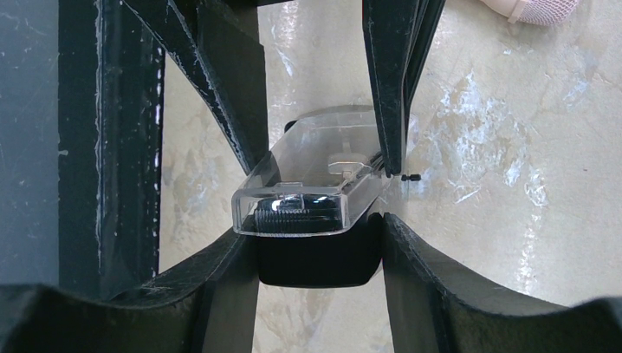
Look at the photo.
Input: Estimate, in the real 3D scene, the distance from the spot at pixel [284, 68] to the spot at pixel [448, 97].
Options: 5.4 in | 9.1 in
Output: 5.4 in
Input: Find the difference in distance from the camera, the spot at pixel [284, 68] versus the spot at pixel [253, 272].
Options: 4.5 in | 8.0 in | 14.2 in
Output: 8.0 in
Input: Is the spot at pixel [516, 7] nearer to the point the photo was taken from than the spot at pixel [404, 55]?
Options: Yes | No
Output: No
Input: Let me know how far beyond the spot at pixel [448, 97] the spot at pixel [268, 330] sits along the viewing direction.
Options: 2.5 in | 1.2 in
Output: 2.5 in
Input: What's the depth of the spot at pixel [244, 144] in this frame?
Options: 12.6 in | 6.0 in | 2.9 in
Output: 6.0 in
Input: How far are the spot at pixel [244, 144] and the spot at pixel [404, 55] from each other?
Options: 2.8 in | 1.7 in
Output: 2.8 in
Input: How far is it from the spot at pixel [516, 7] over to the spot at pixel [253, 272]?
Options: 9.5 in | 5.1 in | 2.7 in | 17.7 in
Output: 9.5 in
